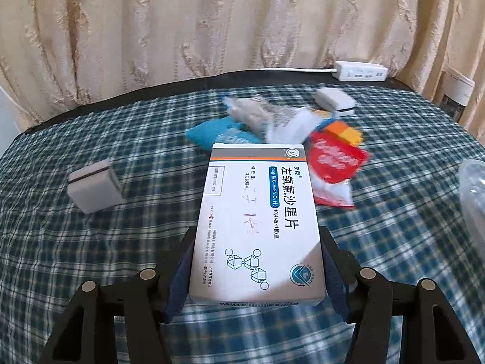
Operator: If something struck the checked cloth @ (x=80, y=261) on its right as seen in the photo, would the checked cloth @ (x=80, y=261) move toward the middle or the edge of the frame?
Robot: the edge
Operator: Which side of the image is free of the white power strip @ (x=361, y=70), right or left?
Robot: left
